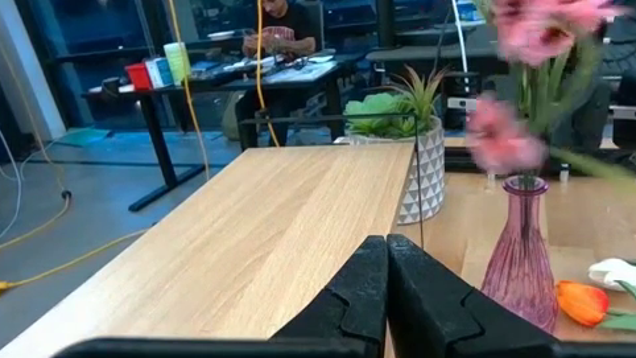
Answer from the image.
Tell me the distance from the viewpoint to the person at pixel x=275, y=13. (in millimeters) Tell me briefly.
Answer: Roughly 2981mm from the viewpoint.
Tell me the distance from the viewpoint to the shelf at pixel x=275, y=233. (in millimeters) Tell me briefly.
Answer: Roughly 318mm from the viewpoint.
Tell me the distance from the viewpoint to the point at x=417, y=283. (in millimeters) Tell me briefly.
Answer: Roughly 78mm from the viewpoint.
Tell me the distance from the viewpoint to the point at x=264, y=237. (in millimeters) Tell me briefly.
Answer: Roughly 316mm from the viewpoint.
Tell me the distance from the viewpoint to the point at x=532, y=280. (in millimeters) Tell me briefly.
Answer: Roughly 353mm from the viewpoint.
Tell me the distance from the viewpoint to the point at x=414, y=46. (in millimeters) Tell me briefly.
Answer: Roughly 1125mm from the viewpoint.
